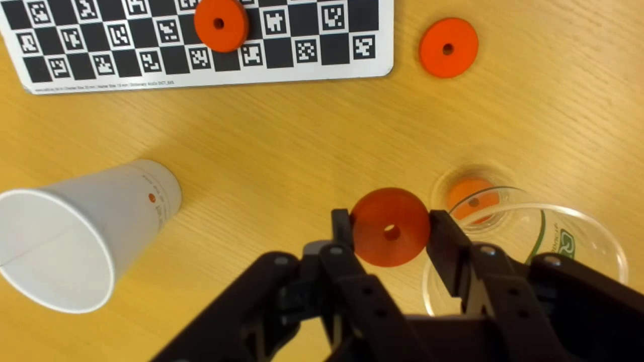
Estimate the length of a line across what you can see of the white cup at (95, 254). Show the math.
True span: about 8.6 cm
Edge pixels: (77, 177), (107, 302)
Span in the image = sqrt((107 - 77)^2 + (302 - 177)^2) = 129 px
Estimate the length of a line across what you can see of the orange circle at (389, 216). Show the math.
True span: about 3.5 cm
Edge pixels: (386, 187), (395, 266)
Span in the image = sqrt((395 - 386)^2 + (266 - 187)^2) = 80 px
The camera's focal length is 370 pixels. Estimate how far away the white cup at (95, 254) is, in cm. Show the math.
Distance from the camera = focal length * true span / span in the image = 370 * 8.6 / 129 = 24.7 cm
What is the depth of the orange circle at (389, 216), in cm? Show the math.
Distance from the camera = focal length * true span / span in the image = 370 * 3.5 / 80 = 16.2 cm
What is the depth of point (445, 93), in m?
0.261
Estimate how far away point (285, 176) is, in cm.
30.4
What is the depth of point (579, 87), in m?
0.246
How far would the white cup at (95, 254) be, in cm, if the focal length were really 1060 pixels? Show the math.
Distance from the camera = focal length * true span / span in the image = 1060 * 8.6 / 129 = 70.7 cm
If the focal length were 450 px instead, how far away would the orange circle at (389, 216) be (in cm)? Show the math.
Distance from the camera = focal length * true span / span in the image = 450 * 3.5 / 80 = 19.7 cm
